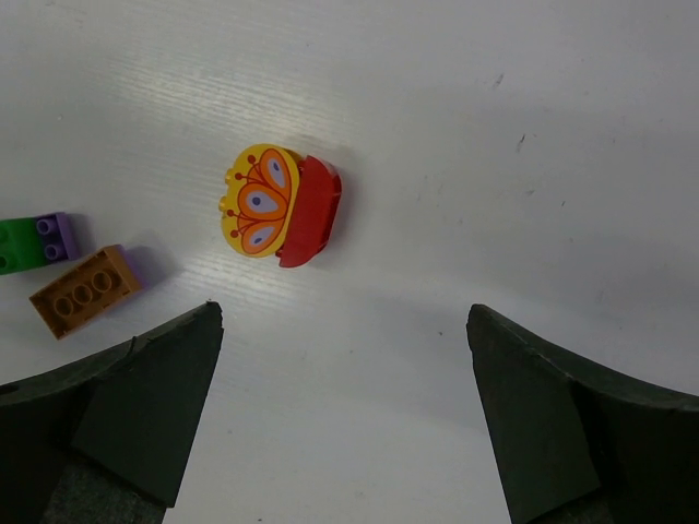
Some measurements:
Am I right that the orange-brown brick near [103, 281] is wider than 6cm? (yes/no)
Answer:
no
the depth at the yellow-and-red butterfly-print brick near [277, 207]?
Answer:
Roughly 24cm.
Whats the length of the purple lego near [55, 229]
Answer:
It's about 3cm long.
